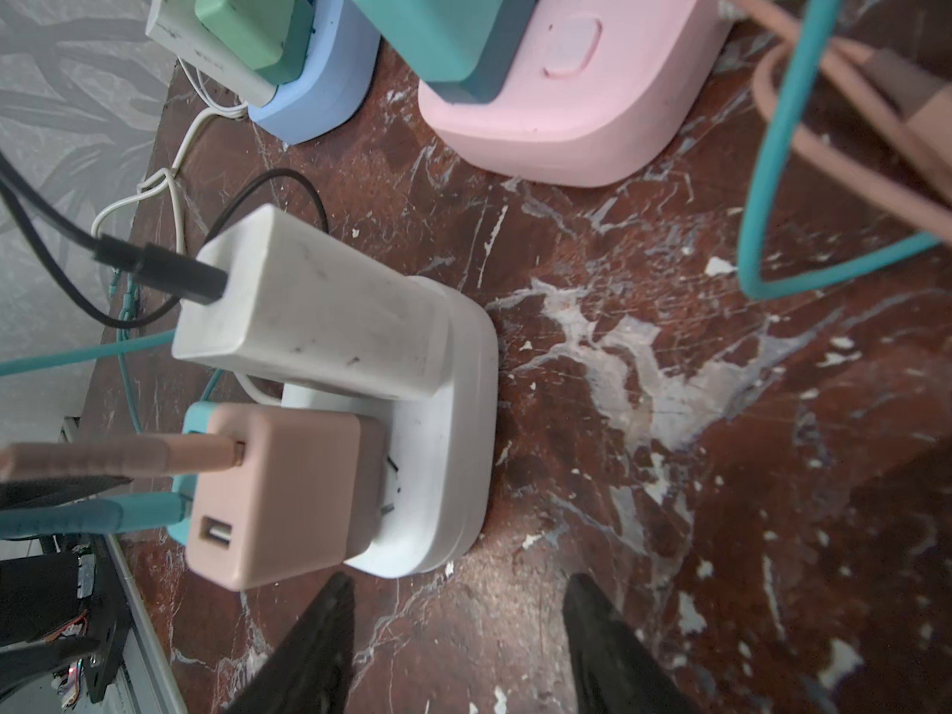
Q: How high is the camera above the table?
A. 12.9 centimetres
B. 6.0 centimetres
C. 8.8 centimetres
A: A. 12.9 centimetres
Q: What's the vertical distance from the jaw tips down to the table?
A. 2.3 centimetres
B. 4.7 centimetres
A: B. 4.7 centimetres
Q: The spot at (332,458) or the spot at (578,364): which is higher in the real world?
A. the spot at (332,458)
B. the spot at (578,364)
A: A. the spot at (332,458)
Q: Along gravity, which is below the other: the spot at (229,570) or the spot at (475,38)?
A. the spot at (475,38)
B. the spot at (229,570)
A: A. the spot at (475,38)
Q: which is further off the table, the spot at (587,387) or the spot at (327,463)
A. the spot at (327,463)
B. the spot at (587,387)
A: A. the spot at (327,463)
